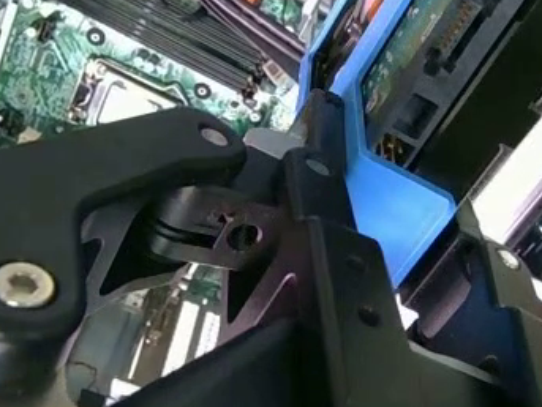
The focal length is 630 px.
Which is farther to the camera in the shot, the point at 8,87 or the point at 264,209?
the point at 8,87

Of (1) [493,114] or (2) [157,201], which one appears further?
(1) [493,114]

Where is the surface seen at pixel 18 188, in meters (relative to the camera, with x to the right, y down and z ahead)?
(-0.031, -0.002, 0.081)

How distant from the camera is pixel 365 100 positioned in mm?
147

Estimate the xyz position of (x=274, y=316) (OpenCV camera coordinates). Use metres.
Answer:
(0.001, 0.017, 0.096)

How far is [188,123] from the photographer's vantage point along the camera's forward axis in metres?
0.109

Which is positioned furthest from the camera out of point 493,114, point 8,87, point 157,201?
point 8,87

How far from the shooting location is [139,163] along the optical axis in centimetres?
9.5

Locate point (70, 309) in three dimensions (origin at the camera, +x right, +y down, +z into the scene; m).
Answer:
(-0.021, 0.011, 0.069)

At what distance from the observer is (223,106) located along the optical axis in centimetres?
43.1

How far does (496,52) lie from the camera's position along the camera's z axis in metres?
0.119

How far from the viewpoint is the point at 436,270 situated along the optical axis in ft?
0.427

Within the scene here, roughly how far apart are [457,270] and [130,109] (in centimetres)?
34.6

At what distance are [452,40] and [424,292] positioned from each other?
0.174 ft

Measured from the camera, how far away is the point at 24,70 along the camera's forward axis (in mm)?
431

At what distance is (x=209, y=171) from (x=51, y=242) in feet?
0.108

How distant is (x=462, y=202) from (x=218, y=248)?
0.182ft

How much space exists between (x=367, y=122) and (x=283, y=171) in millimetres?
33

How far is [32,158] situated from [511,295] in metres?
0.082

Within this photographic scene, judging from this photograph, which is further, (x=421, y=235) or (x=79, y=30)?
(x=79, y=30)

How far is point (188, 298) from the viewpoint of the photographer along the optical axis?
20.23 inches

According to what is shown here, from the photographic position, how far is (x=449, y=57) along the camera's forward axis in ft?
0.401

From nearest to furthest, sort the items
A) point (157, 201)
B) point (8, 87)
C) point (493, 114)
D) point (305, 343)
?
point (305, 343) → point (157, 201) → point (493, 114) → point (8, 87)
